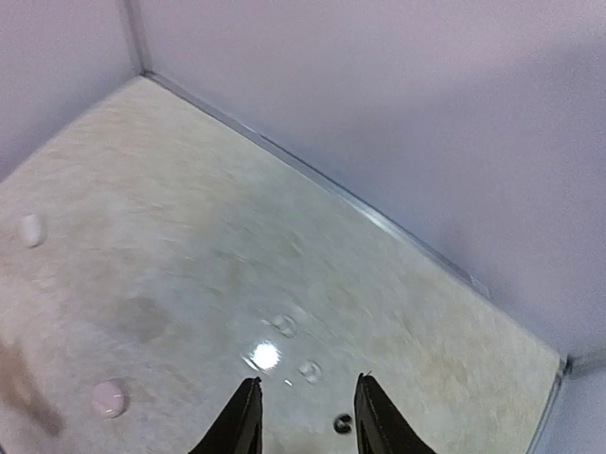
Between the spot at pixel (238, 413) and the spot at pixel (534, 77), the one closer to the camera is the spot at pixel (238, 413).
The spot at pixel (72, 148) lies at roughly 55.6 cm from the camera.
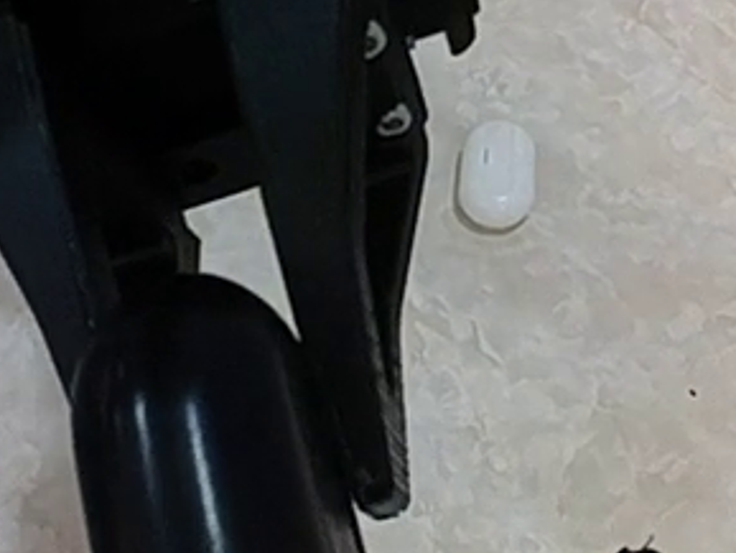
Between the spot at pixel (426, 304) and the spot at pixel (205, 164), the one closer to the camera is the spot at pixel (205, 164).
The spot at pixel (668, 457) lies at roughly 37.9 cm from the camera.
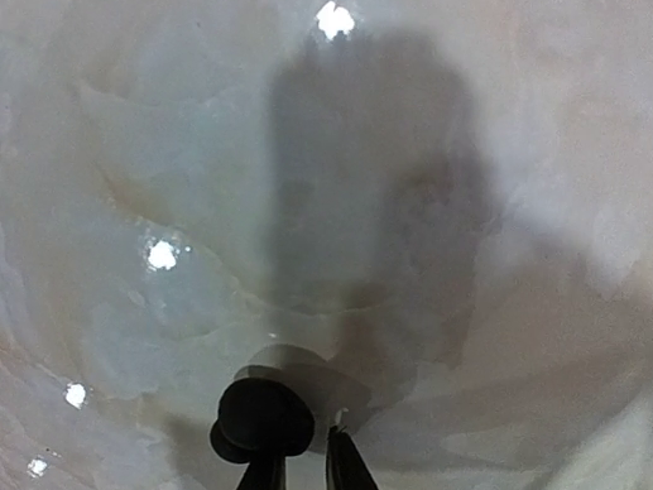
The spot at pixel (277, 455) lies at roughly 8.2 cm from the camera.
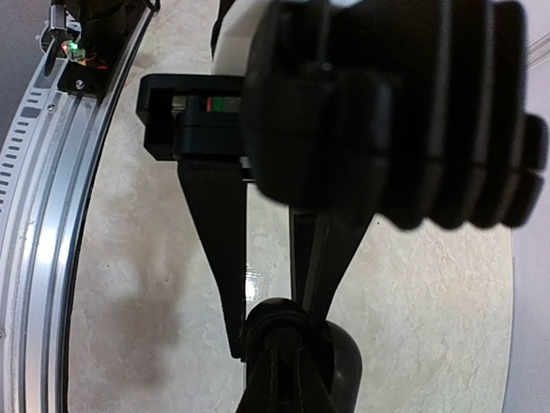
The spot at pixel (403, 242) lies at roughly 42.4 cm from the camera.
